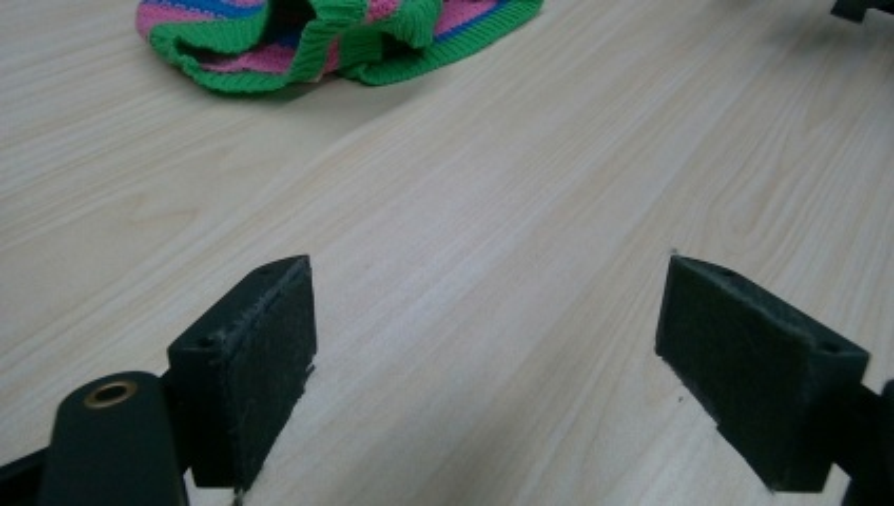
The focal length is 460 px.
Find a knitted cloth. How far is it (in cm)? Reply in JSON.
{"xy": [249, 47], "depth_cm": 22.8}
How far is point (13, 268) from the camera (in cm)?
15.7
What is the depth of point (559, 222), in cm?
19.1
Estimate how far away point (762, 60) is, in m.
0.283
